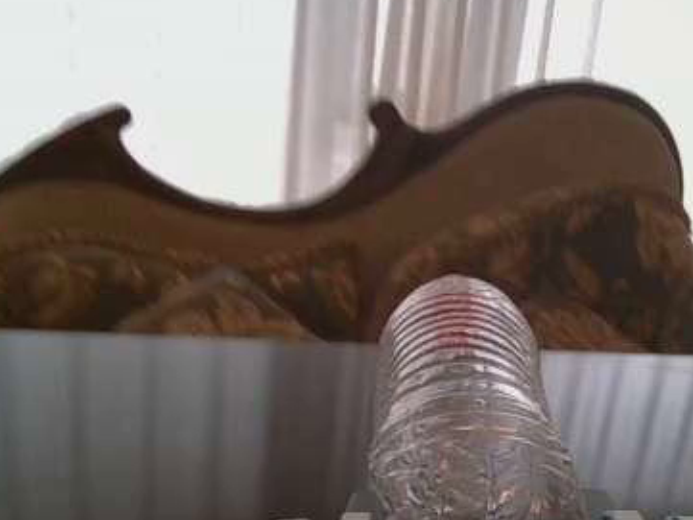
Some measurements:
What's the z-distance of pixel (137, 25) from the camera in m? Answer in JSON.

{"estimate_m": 2.16}

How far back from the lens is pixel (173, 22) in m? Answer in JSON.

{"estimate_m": 2.18}

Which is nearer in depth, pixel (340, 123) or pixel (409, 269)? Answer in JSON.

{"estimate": "pixel (409, 269)"}

